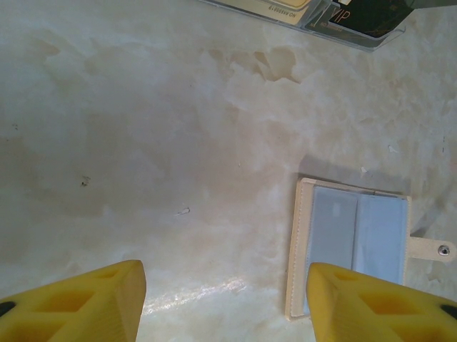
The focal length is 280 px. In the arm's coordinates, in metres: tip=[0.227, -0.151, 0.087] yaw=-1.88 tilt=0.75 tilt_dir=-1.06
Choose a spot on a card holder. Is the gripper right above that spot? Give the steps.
Card holder: pixel (354, 228)
Where the gripper would land: (153, 241)
Gap right in the image ≈ 0.170 m
Gap up in the image ≈ -0.001 m
Image right, in the arm's axes = (cos(yaw), sin(yaw)) = (cos(-1.88), sin(-1.88)) = (-0.304, -0.953)
Image up, in the arm's axes = (-sin(yaw), cos(yaw)) = (0.953, -0.304)
Move = gap right × image right + gap up × image up = 0.170 × (-0.304, -0.953) + (-0.001) × (0.953, -0.304) = (-0.053, -0.162) m
Target = tip + move = (0.227, -0.151) + (-0.053, -0.162) = (0.174, -0.313) m
Distance to move = √((-0.053)² + (-0.162)²) = 0.170 m
Lined up (within 0.02 m)? 0.170 ≥ 0.02, so no
